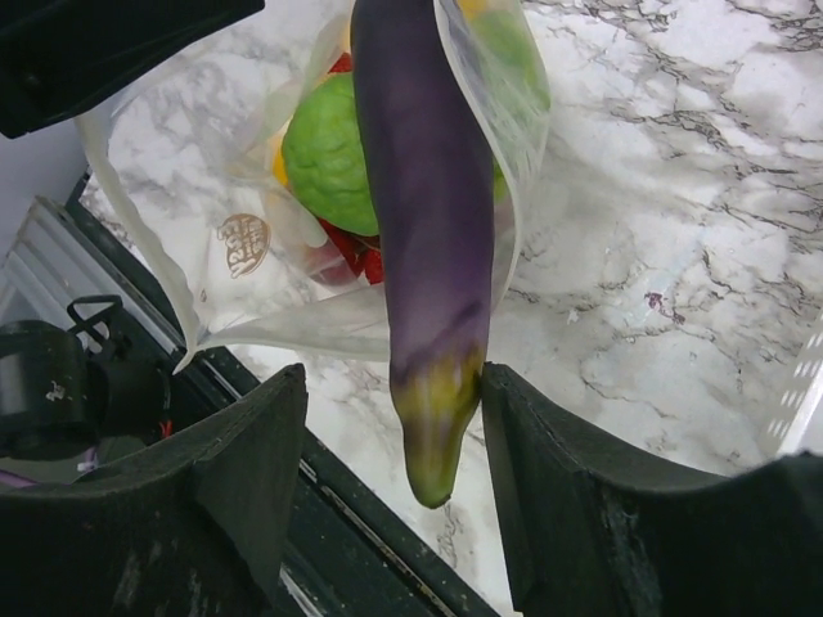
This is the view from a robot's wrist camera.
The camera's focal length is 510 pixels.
How far off is the eggplant at (430, 161) from the hand's fingertips, in cm?
Distance is 7.1 cm.
